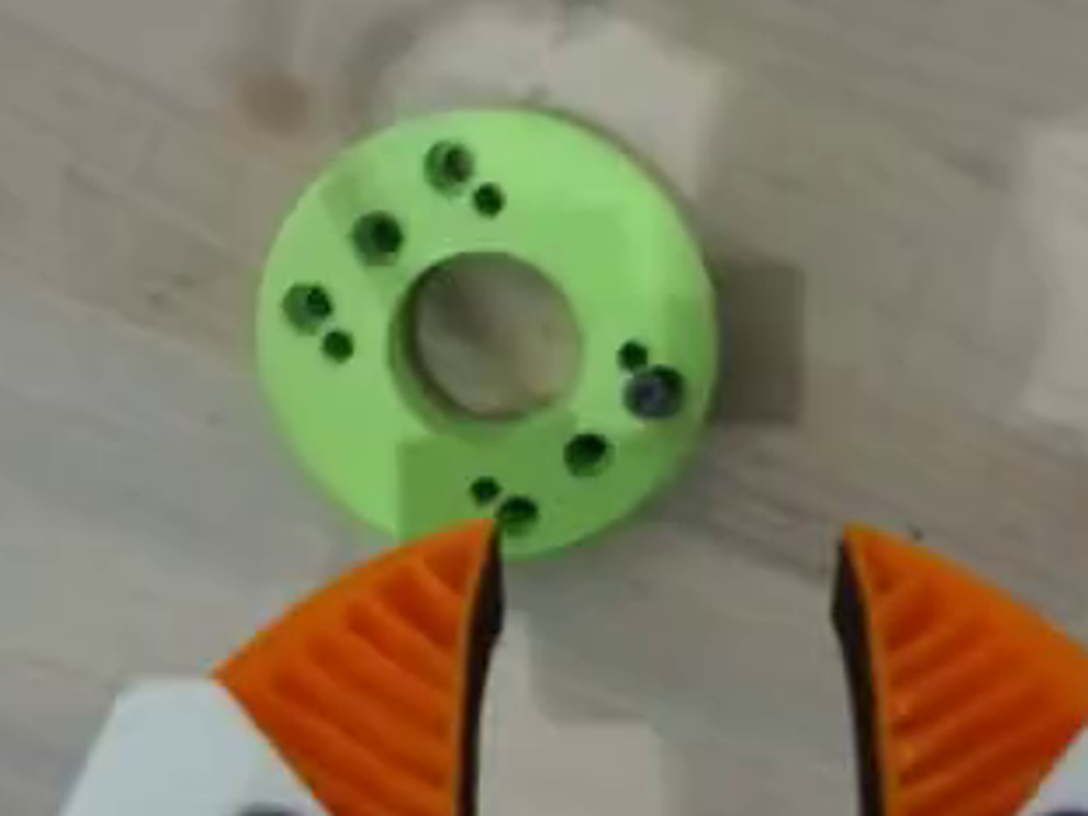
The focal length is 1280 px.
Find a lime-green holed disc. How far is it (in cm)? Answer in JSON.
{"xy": [474, 183], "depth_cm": 23.7}
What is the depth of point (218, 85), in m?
0.251
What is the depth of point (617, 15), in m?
0.246
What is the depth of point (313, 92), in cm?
25.1
